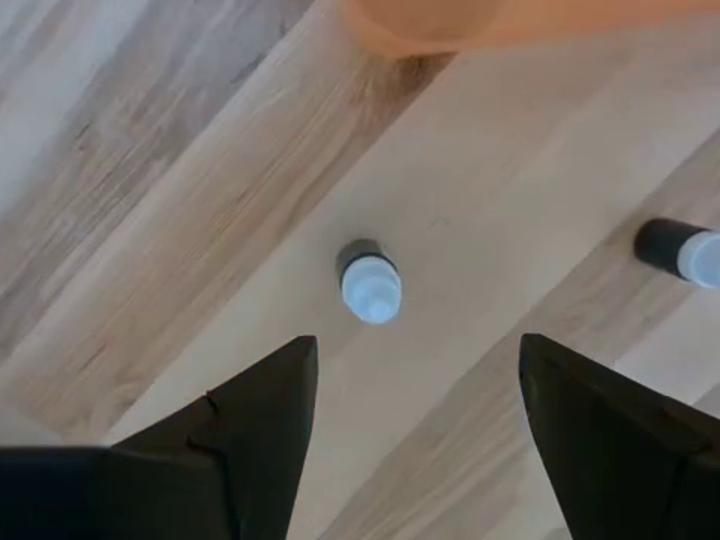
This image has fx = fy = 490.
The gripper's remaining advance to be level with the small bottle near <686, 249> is 0.061 m.
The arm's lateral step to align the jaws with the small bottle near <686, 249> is 0.094 m right.
